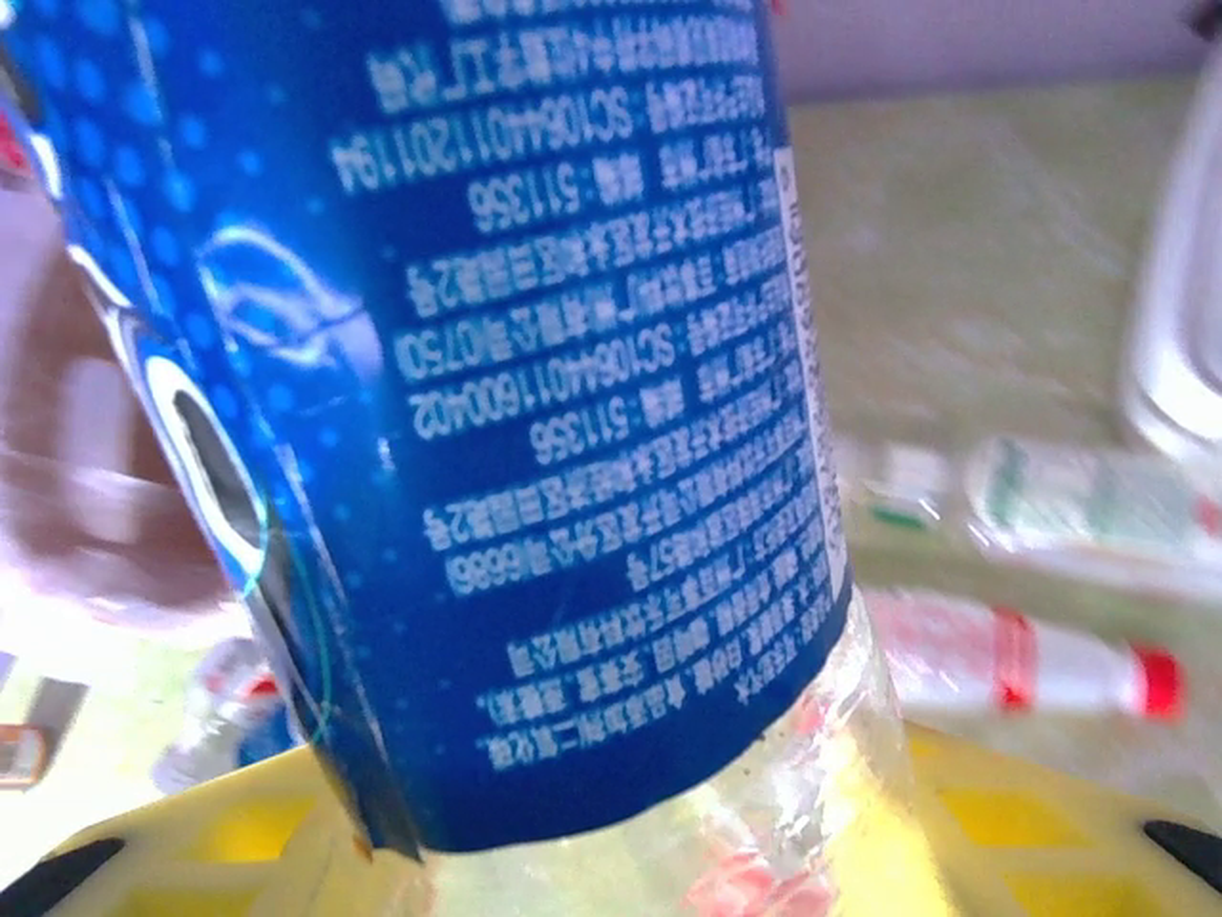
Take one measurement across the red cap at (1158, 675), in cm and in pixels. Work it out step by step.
Physical size ≈ 2.9 cm
Opposite edges: (1158, 650), (1158, 717)
Apparent size = 717 - 650 = 67 px
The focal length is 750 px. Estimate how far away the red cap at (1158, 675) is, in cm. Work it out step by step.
Distance from the camera = focal length × physical size / apparent size = 750 × 2.9 / 67 = 32.5 cm
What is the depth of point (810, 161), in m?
0.525
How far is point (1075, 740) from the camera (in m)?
0.346
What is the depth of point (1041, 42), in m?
0.477
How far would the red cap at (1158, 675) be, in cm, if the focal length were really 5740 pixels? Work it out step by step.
Distance from the camera = focal length × physical size / apparent size = 5740 × 2.9 / 67 = 248.4 cm
